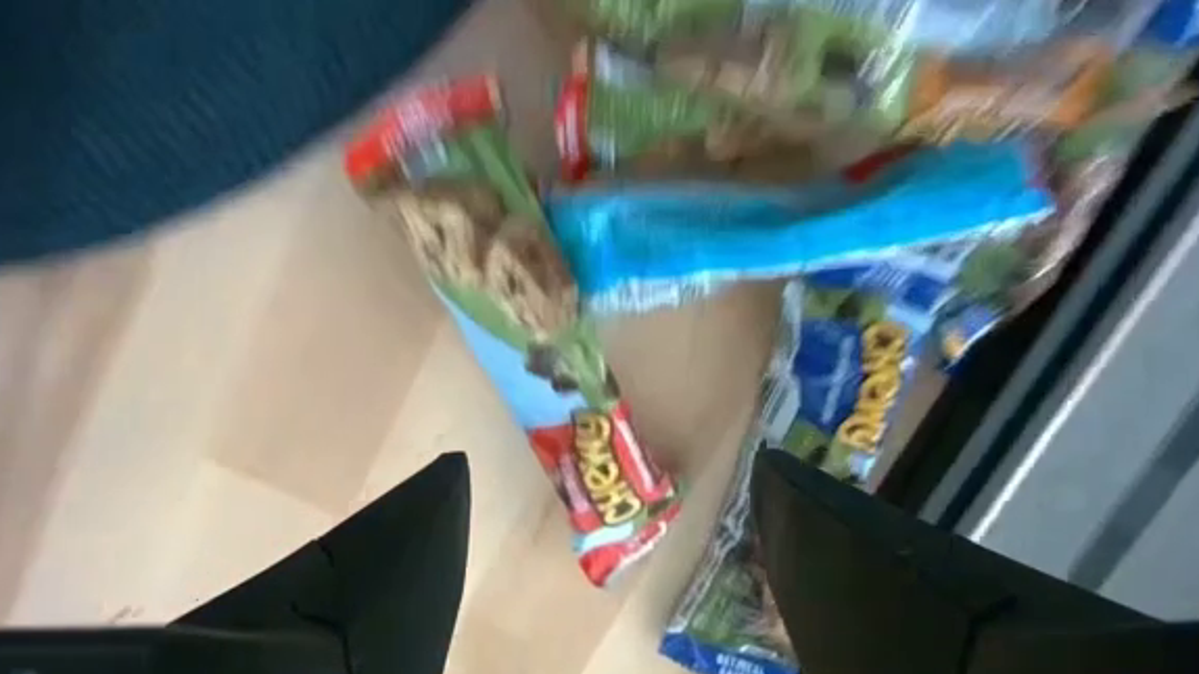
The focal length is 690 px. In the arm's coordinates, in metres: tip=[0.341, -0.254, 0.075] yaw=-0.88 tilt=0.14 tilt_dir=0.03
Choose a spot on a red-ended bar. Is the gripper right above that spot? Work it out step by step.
Red-ended bar: pixel (527, 314)
Spot straight below the gripper: (583, 386)
Gap right in the image ≈ -0.014 m
Gap up in the image ≈ 0.018 m
Image right, in the arm's axes = (cos(yaw), sin(yaw)) = (cos(-0.88), sin(-0.88)) = (0.637, -0.771)
Image up, in the arm's axes = (-sin(yaw), cos(yaw)) = (0.771, 0.637)
Move = gap right * image right + gap up * image up = -0.014 * (0.637, -0.771) + 0.018 * (0.771, 0.637) = (0.005, 0.022) m
Target = tip + move = (0.341, -0.254) + (0.005, 0.022) = (0.346, -0.232) m
Distance to move = sqrt(0.005^2 + 0.022^2) = 0.023 m
Lined up (within 0.02 m)? 0.023 >= 0.02, so no
